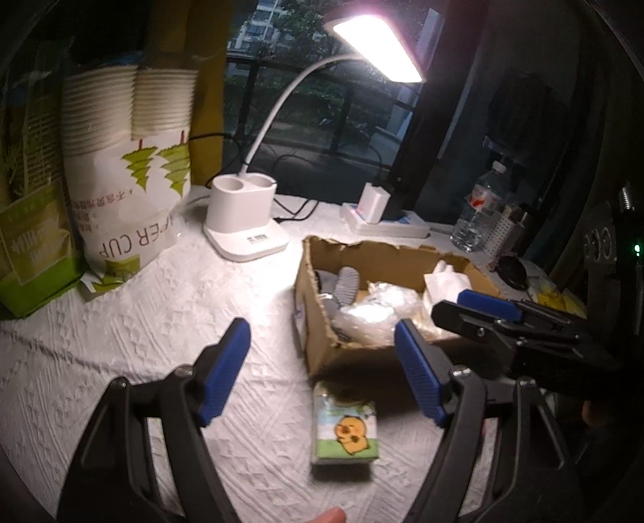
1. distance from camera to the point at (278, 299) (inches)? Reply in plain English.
The camera is separated from the point at (278, 299) by 10.1 in.
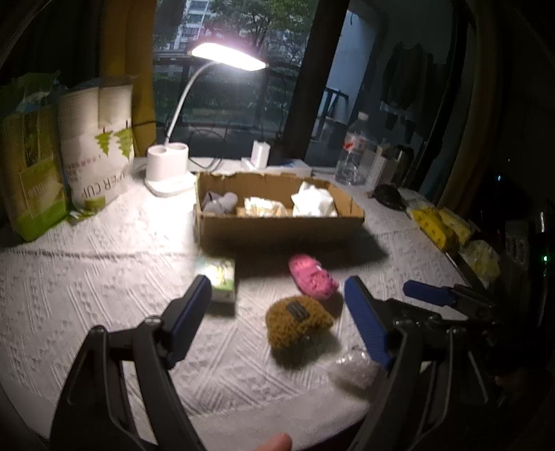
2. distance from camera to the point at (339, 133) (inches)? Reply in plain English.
The camera is separated from the point at (339, 133) by 84.1 in.
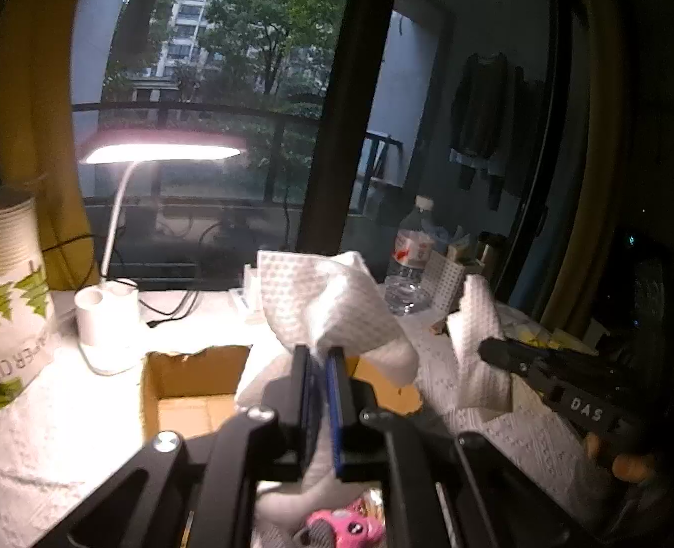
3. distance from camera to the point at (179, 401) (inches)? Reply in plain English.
The camera is separated from the point at (179, 401) by 11.0 in.
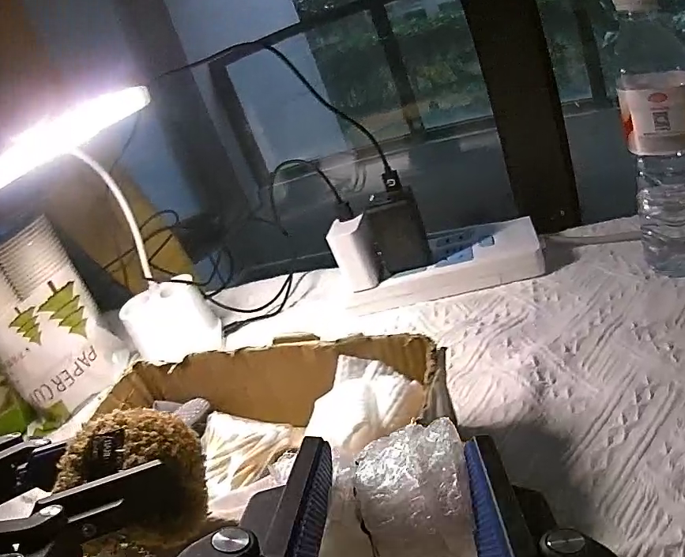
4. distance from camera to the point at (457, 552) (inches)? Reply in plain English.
The camera is separated from the point at (457, 552) by 4.1 in.
